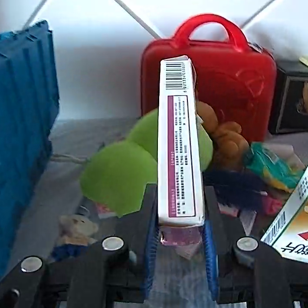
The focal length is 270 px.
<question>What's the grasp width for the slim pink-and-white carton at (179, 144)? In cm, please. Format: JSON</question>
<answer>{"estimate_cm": 1.9}</answer>
